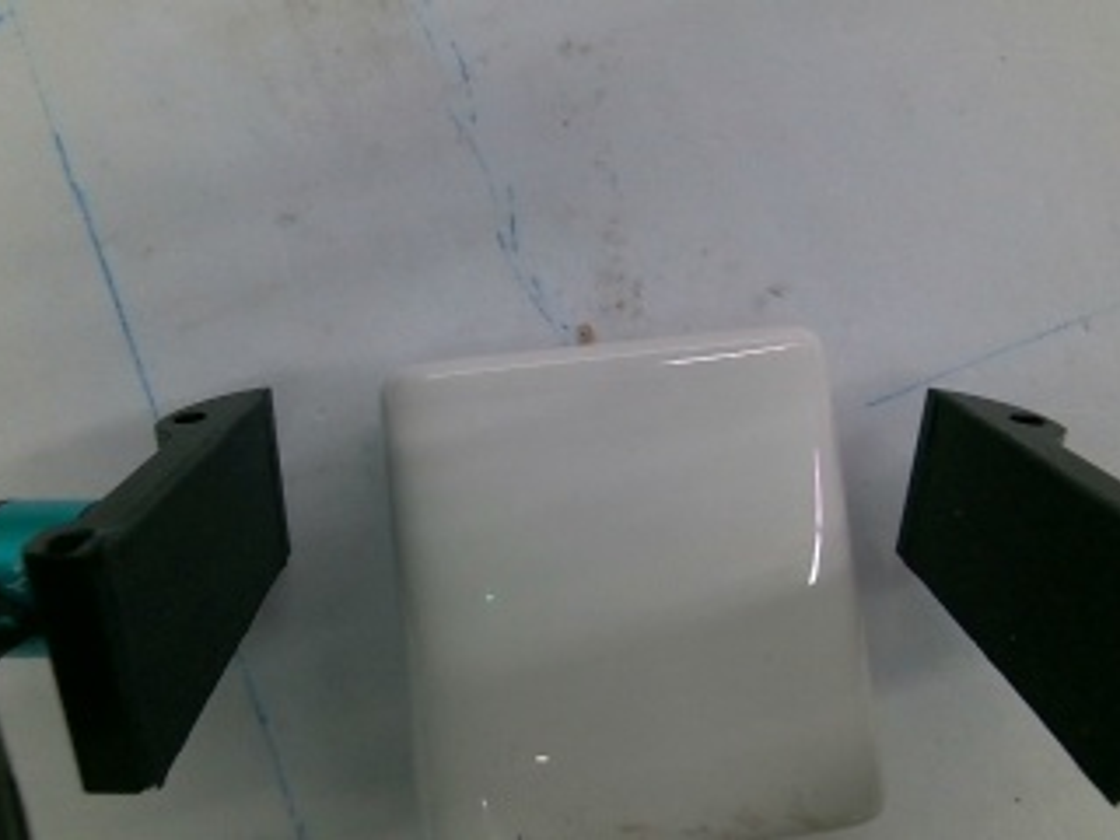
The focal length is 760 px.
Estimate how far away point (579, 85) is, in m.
0.11
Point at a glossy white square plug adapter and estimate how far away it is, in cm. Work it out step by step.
Location: (642, 687)
Edges: (407, 617), (849, 576)
Apparent size = sqrt((849 - 407)^2 + (617 - 576)^2) = 444 px
Real size ≈ 4.5 cm
Depth = focal length * real size / apparent size = 760 * 4.5 / 444 = 7.7 cm
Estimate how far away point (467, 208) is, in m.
0.10
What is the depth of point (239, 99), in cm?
10.6
